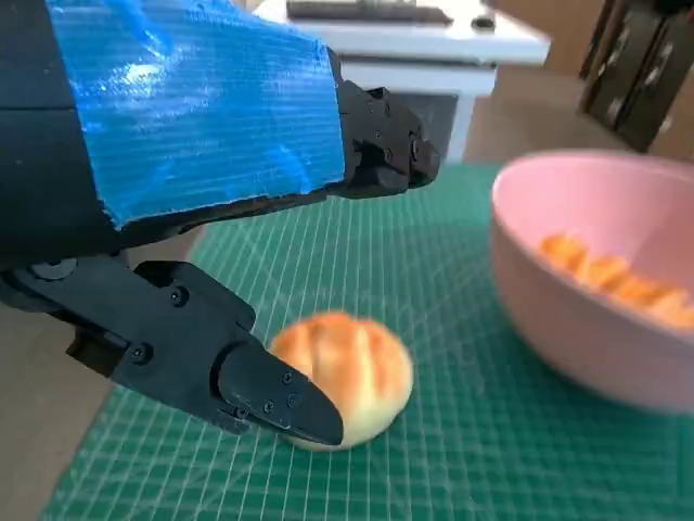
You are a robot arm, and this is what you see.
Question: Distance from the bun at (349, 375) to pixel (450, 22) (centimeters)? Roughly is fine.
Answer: 118 centimeters

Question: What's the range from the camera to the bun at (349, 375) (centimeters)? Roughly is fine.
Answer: 20 centimeters

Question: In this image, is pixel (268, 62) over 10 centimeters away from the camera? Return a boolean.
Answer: false

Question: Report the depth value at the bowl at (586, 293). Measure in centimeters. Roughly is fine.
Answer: 19 centimeters

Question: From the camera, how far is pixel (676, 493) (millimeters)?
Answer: 208 millimeters

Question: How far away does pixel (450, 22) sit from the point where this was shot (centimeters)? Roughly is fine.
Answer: 112 centimeters

